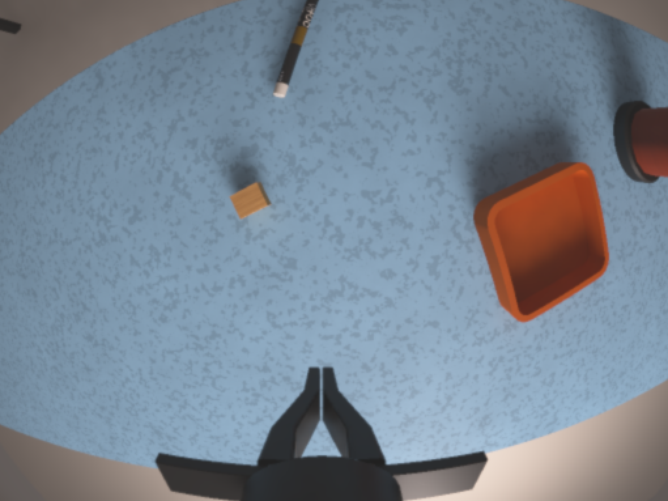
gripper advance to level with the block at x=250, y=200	3.8in
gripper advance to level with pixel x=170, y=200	4.6in
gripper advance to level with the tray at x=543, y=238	3.6in
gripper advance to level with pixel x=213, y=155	4.5in
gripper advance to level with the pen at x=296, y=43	4.0in
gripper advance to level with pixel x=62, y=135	5.0in
